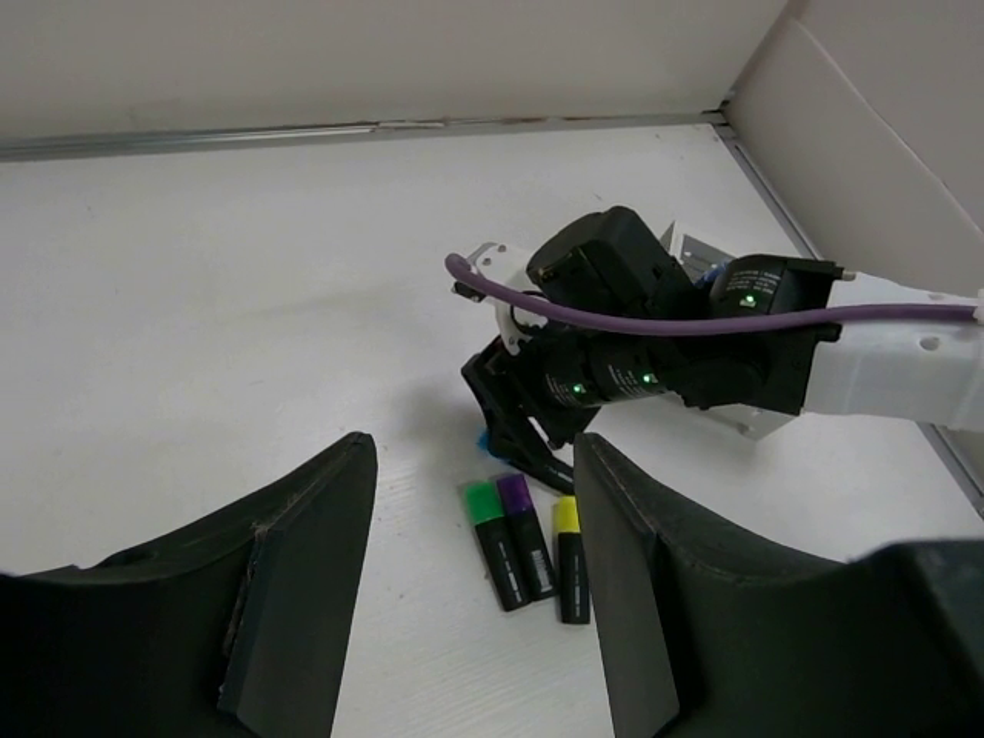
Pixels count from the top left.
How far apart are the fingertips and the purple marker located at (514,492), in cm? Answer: 37 centimeters
